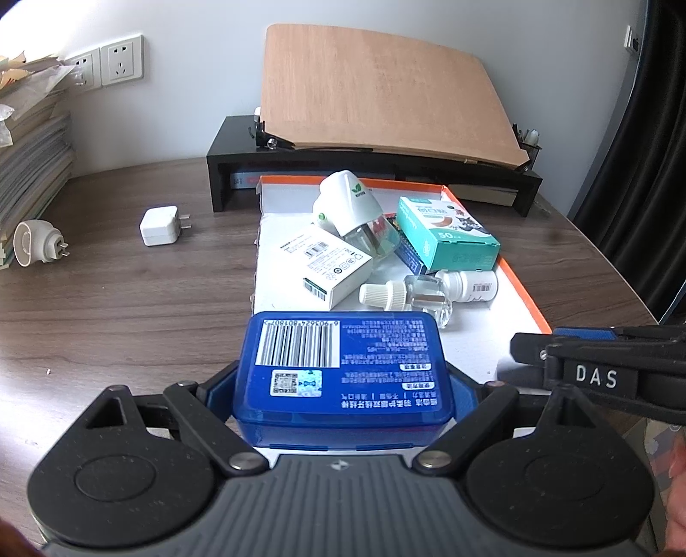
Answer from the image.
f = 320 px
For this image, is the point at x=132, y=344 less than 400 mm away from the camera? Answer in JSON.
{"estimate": true}
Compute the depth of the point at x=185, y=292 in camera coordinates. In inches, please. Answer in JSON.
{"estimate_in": 10.5}
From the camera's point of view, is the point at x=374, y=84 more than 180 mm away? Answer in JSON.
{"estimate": true}
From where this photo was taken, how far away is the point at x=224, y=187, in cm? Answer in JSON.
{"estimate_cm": 36.7}
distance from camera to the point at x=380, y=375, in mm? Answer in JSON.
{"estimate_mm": 119}
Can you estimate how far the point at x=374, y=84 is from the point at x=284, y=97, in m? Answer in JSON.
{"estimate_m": 0.128}
